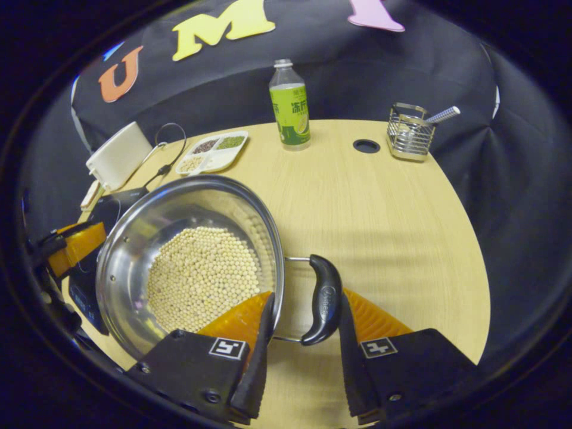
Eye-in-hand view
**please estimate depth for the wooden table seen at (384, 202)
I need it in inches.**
10.0 inches

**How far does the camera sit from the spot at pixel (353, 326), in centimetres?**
8.3 centimetres

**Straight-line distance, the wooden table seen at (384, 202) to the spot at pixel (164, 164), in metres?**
0.546 metres

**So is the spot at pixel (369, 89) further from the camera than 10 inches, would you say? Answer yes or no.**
Yes

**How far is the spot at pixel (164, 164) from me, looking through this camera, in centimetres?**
44.3 centimetres

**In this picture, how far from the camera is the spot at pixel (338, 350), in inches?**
5.7 inches

